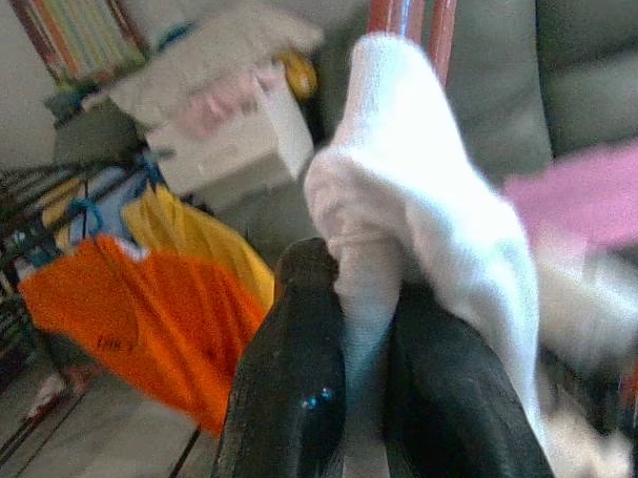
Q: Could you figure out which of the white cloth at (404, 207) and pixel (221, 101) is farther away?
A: pixel (221, 101)
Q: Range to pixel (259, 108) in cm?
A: about 108.2 centimetres
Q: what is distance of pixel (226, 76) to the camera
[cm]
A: about 109.5 centimetres
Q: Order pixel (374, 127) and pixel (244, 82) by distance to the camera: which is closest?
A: pixel (374, 127)
